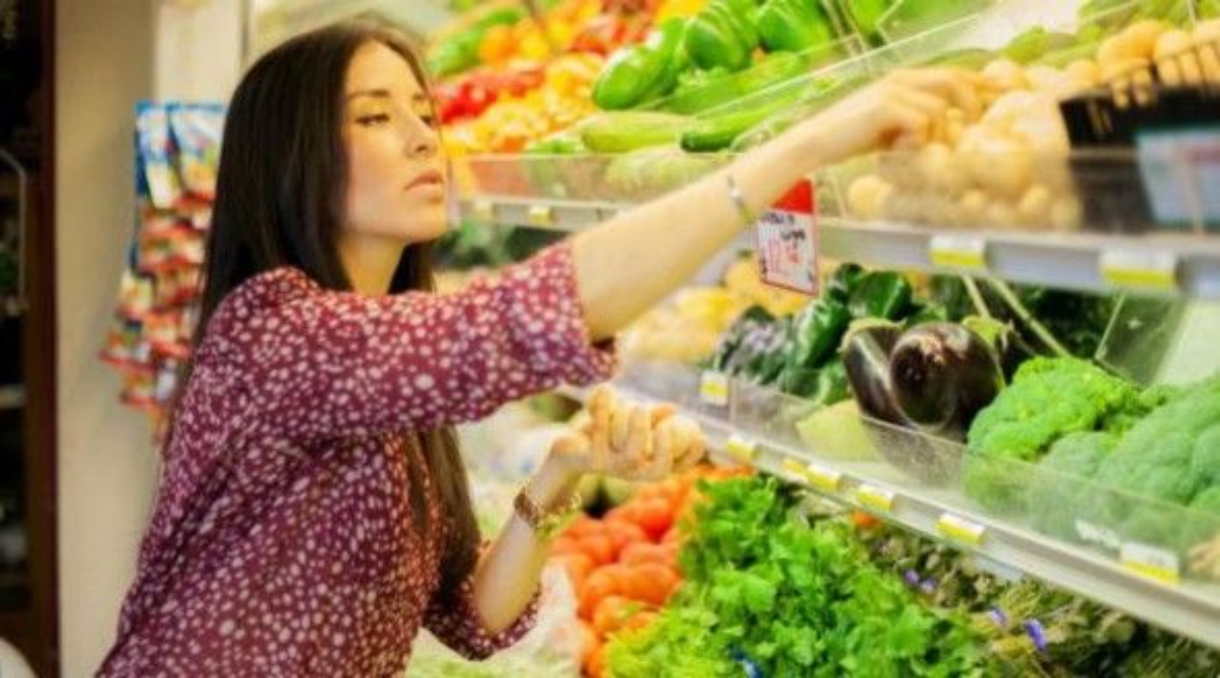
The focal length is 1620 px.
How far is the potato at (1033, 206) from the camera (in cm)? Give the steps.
Edge pixels: (1033, 185), (1033, 228)
True size ≈ 4.0 cm
Apparent size = 228 - 185 = 43 px
Depth = focal length · true size / apparent size = 1620 · 4.0 / 43 = 150.7 cm
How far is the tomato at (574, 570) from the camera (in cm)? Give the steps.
Edge pixels: (554, 553), (582, 585)
True size ≈ 8.6 cm
Apparent size = √((582 - 554)² + (585 - 553)²) = 43 px
Depth = focal length · true size / apparent size = 1620 · 8.6 / 43 = 324.0 cm
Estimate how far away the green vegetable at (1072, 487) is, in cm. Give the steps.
Edge pixels: (1076, 431), (1076, 539)
True size ≈ 12.1 cm
Apparent size = 539 - 431 = 108 px
Depth = focal length · true size / apparent size = 1620 · 12.1 / 108 = 181.5 cm
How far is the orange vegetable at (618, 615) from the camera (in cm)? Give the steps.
Edge pixels: (597, 633), (634, 600)
True size ≈ 9.4 cm
Apparent size = √((634 - 597)² + (633 - 600)²) = 50 px
Depth = focal length · true size / apparent size = 1620 · 9.4 / 50 = 304.6 cm
